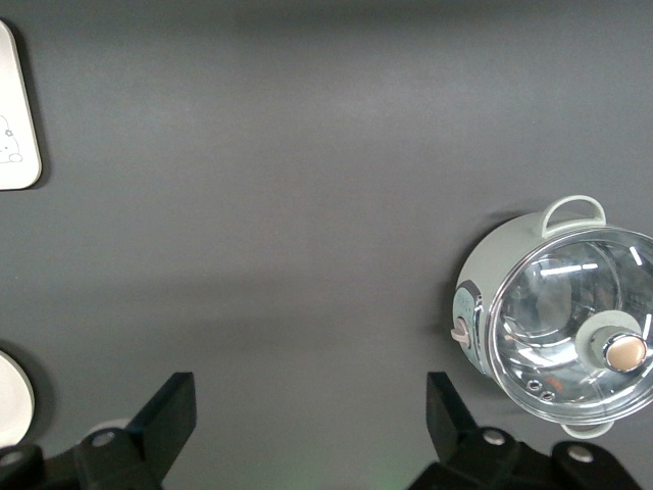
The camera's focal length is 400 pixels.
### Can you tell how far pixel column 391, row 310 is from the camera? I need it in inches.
23.0 in

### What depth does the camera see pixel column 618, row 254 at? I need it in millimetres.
491 mm

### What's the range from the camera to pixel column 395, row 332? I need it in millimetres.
591 mm

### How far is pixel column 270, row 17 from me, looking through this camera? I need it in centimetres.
50.2 cm

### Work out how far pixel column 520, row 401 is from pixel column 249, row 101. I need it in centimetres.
50.3 cm

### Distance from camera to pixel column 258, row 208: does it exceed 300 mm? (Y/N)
Y

